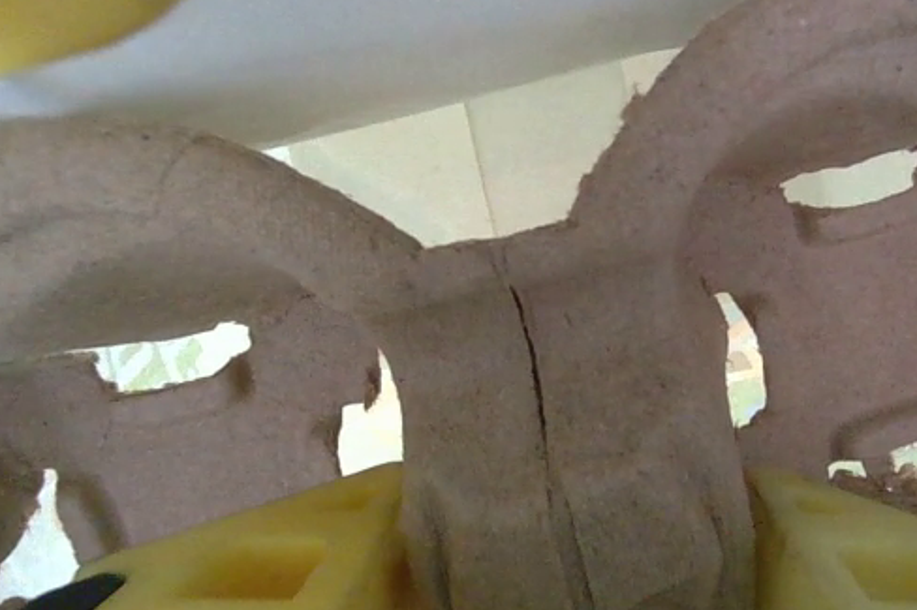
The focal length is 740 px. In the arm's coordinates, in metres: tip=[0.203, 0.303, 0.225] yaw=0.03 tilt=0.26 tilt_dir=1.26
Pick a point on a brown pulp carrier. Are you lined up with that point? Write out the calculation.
Brown pulp carrier: at (575, 402)
Where the gripper would land: (582, 498)
Offset right in the image ≈ -0.002 m
Offset up in the image ≈ 0.023 m
Image right, in the arm's axes = (cos(yaw), sin(yaw)) = (cos(0.03), sin(0.03)) = (1.000, 0.030)
Image up, in the arm's axes = (-sin(yaw), cos(yaw)) = (-0.030, 1.000)
Move = offset right * image right + offset up * image up = -0.002 * (1.000, 0.030) + 0.023 * (-0.030, 1.000) = (-0.003, 0.023) m
Target = tip + move = (0.203, 0.303) + (-0.003, 0.023) = (0.200, 0.326) m
Length of the move = sqrt((-0.003)^2 + 0.023^2) = 0.023 m
Lined up (within 0.02 m)? 0.023 >= 0.02, so no
